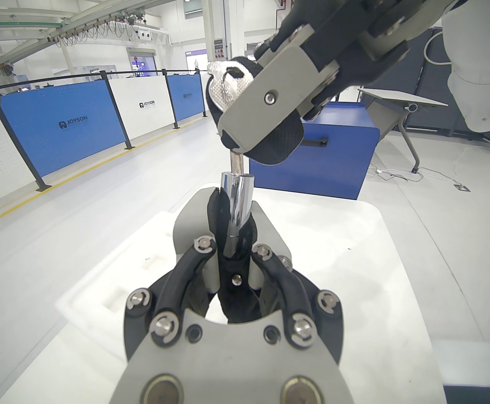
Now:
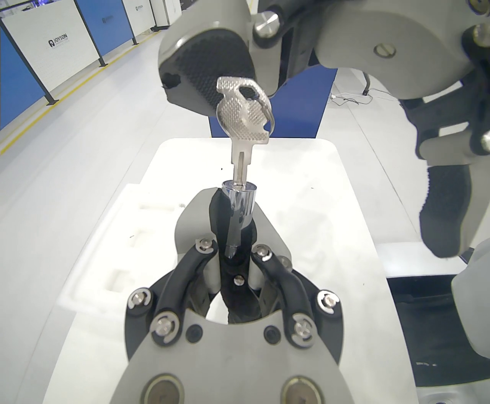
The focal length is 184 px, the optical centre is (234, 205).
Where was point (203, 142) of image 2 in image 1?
hidden
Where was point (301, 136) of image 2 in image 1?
[340, 196]
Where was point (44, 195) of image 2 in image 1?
[95, 216]
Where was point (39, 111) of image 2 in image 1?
[116, 152]
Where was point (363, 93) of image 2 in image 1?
[412, 171]
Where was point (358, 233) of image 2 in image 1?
[407, 313]
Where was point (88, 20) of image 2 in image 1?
[173, 94]
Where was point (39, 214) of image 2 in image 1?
[84, 232]
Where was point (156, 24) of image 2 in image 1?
hidden
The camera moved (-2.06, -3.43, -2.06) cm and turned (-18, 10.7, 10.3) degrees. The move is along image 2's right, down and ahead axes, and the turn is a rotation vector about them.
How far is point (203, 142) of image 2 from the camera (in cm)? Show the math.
Match in image 1: hidden, so can't triangulate
Depth by eye ≈ 64.8 cm
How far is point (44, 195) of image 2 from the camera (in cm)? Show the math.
Match in image 1: (95, 216)
Lens distortion: too large to triangulate
Depth by eye ≈ 141.0 cm
